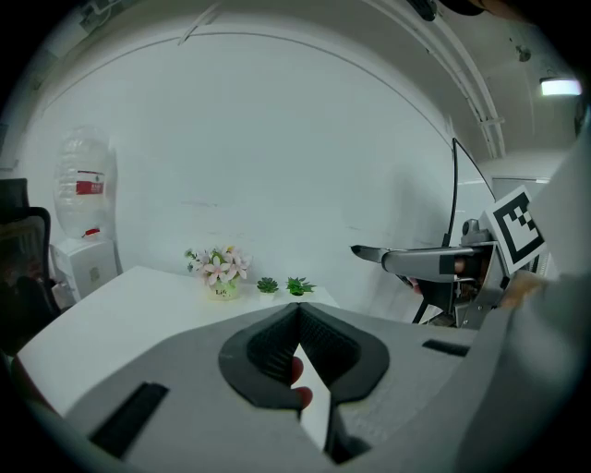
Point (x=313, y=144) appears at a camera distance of 57.8 centimeters.
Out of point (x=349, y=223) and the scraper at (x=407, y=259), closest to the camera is the scraper at (x=407, y=259).
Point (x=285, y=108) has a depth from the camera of 51.4 centimeters.
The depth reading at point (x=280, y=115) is 51.6 centimeters.
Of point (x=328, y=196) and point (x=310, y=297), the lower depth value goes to point (x=310, y=297).
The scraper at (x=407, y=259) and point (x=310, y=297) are 49.2 centimeters apart.
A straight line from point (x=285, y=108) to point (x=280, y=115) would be 5.3 centimeters long.
